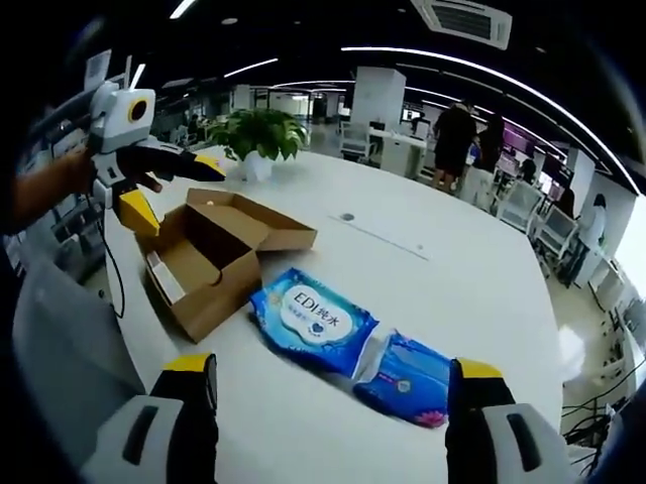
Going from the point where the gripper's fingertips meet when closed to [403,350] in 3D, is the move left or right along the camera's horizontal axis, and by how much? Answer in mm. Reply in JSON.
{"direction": "right", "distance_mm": 74}

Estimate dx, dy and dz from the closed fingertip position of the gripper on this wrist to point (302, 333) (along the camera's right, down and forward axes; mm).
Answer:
(-51, 44, 144)

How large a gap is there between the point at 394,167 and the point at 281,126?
2.688 metres

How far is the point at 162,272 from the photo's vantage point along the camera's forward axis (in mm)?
275

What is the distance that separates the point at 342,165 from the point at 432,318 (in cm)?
90.8

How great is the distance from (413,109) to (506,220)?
16.351 ft

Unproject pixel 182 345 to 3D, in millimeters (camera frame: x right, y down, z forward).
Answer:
(-232, 133, 250)

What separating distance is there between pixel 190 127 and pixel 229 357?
6.318 meters

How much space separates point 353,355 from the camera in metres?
0.249

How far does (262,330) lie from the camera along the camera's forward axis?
27.5 cm

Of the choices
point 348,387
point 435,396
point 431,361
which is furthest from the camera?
point 348,387

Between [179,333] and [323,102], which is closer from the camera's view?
[179,333]

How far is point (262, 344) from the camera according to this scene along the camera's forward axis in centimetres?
28.1

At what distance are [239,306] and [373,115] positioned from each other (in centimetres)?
574.6

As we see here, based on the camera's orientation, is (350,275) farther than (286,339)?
Yes

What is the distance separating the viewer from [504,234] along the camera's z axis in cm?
66.5

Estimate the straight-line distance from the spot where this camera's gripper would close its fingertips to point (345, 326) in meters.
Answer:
0.164

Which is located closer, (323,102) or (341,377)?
(341,377)

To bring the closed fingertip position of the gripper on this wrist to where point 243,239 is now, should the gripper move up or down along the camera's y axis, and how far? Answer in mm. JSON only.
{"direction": "up", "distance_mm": 88}

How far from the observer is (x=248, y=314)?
1.044 feet

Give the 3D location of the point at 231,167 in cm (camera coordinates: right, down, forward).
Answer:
(-51.0, -46.5, 92.5)

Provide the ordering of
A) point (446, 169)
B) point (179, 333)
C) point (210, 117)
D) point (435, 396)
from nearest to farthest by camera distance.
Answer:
point (435, 396), point (179, 333), point (446, 169), point (210, 117)

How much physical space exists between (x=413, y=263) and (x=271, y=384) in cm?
37.4

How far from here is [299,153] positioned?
1.184 meters

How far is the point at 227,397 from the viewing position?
0.209 meters

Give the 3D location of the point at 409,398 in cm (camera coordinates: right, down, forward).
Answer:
(8.9, 16.1, 19.6)

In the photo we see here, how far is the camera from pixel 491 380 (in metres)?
0.063
